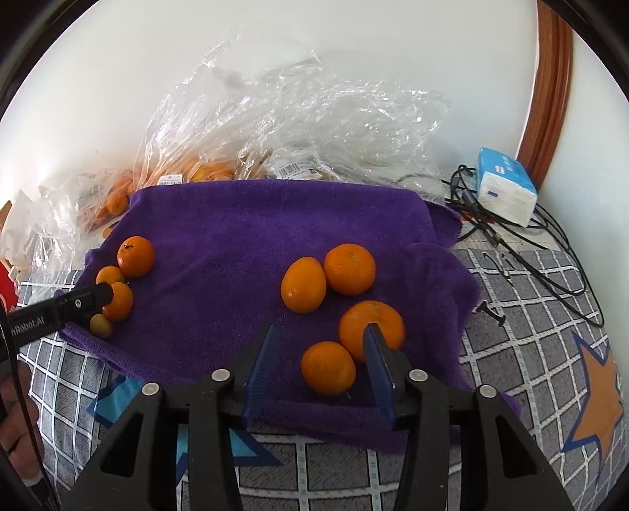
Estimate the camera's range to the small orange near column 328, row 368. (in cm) about 12.5 cm
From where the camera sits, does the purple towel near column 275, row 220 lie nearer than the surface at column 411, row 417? no
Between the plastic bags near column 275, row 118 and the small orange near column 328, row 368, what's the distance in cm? about 30.0 cm
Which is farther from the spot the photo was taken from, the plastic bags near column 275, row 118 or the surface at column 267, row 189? the plastic bags near column 275, row 118
